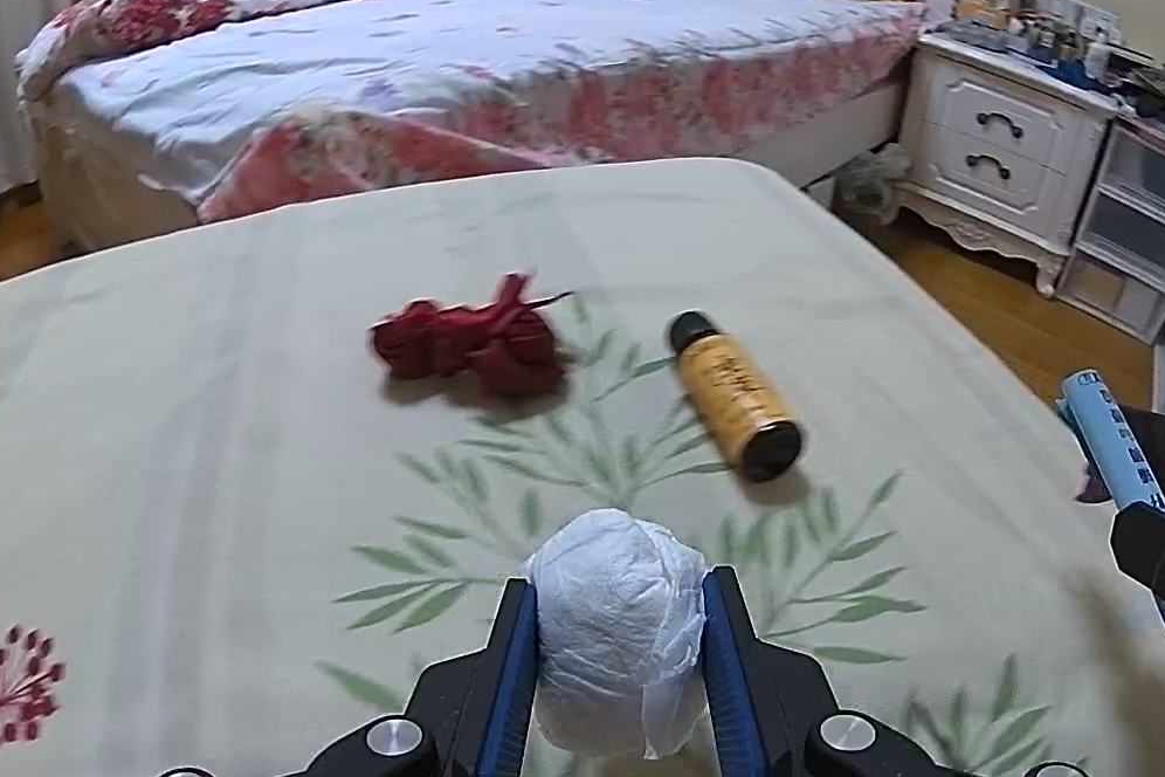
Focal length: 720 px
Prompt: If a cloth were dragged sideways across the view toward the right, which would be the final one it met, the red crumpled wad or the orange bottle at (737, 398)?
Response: the orange bottle

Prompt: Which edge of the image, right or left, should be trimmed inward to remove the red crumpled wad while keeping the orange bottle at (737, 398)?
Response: left

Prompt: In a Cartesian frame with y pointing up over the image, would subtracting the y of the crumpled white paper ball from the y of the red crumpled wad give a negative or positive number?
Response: positive

